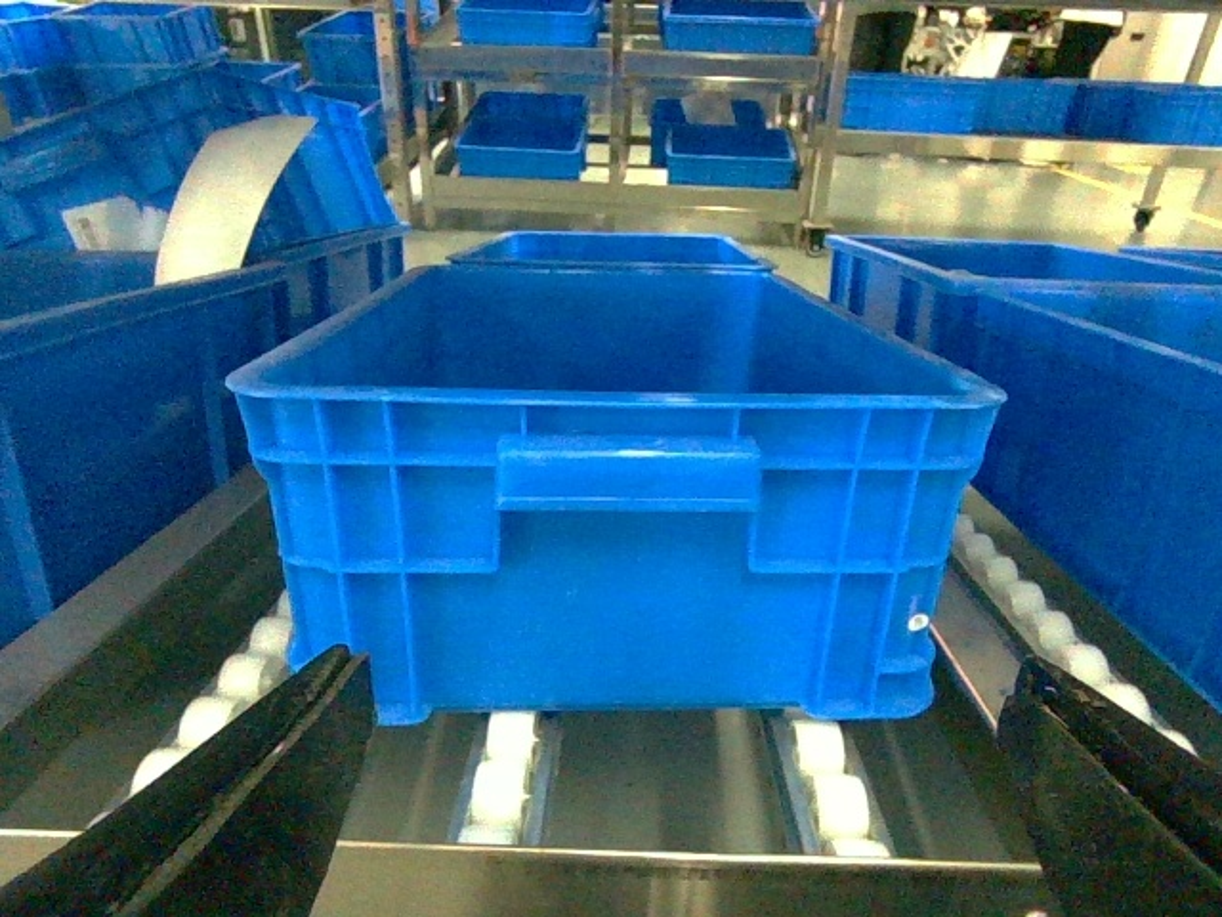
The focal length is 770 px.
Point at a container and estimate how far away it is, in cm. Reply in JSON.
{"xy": [608, 488], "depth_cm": 29.8}
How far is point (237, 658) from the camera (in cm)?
41.0
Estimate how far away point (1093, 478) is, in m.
0.491
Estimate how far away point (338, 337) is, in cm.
41.9
